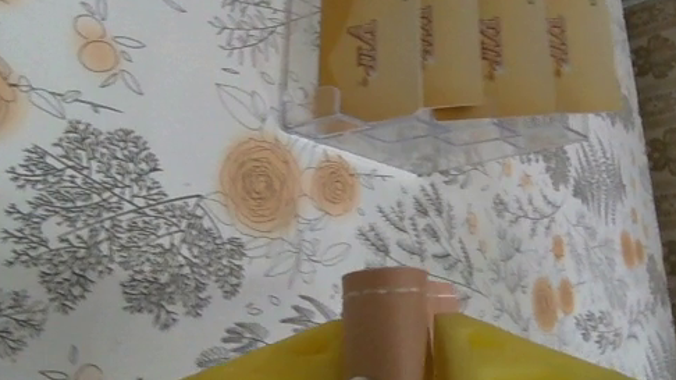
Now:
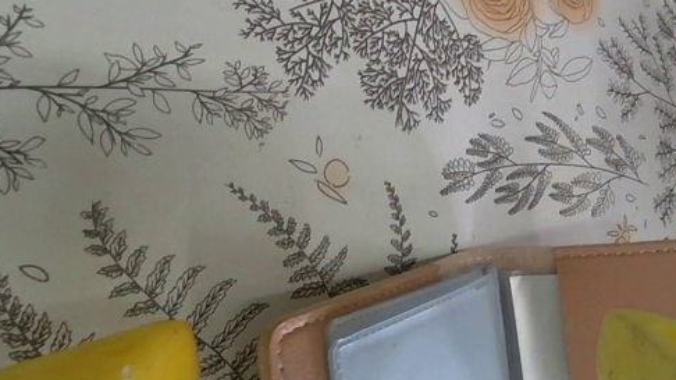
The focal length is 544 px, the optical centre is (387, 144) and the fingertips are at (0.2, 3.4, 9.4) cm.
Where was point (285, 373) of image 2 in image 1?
out of view
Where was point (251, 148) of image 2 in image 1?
[1, 366]
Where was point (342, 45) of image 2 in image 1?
[107, 261]
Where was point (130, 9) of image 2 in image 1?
out of view
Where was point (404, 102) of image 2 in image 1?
[163, 304]
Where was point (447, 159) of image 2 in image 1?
[201, 349]
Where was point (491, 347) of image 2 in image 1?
out of view
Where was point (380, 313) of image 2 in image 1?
out of view
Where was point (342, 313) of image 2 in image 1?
out of view
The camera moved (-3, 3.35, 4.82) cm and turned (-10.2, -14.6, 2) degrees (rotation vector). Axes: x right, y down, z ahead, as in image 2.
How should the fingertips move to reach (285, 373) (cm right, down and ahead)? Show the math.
Same point in image 1: out of view, so can't triangulate
Estimated depth ≈ 10.6 cm
Right of the camera = (x - centre x) · depth / focal length = (285 - 387) · 10.6 / 544 = -2.0 cm
Down from the camera = (y - centre y) · depth / focal length = (373 - 144) · 10.6 / 544 = 4.5 cm
From the fingertips = (right, down, depth) - fingertips = (-2.0, 4.5, 10.6) - (0.2, 3.4, 9.4) = (-2.2, 1.1, 1.2) cm
Between the fingers? maybe
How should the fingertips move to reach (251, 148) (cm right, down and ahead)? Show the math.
Same point in image 1: (1, 366)
Lens distortion: small
With the camera's turn undone = (1, 366) rotated by (10.2, 14.6, -2) degrees = (199, 248)
Disparity in y = 248 - 148 = 100 px
Pixels from centre = 248 - 144 = 104 px
Depth = (focal length · move down - pixels from centre · move ahead) / disparity = (544 · 3.35 - 104 · 4.82) / 100 = (1822.4 - 501.28) / 100 = 1321.12 / 100 = 13.2 cm
Right of the camera = (x - centre x) · depth / focal length = (251 - 387) · 13.2 / 544 = -3.3 cm
Down from the camera = (y - centre y) · depth / focal length = (148 - 144) · 13.2 / 544 = 0.1 cm
From the fingertips = (right, down, depth) - fingertips = (-3.3, 0.1, 13.2) - (0.2, 3.4, 9.4) = (-3.5, -3.3, 3.8) cm
Between the fingers? no
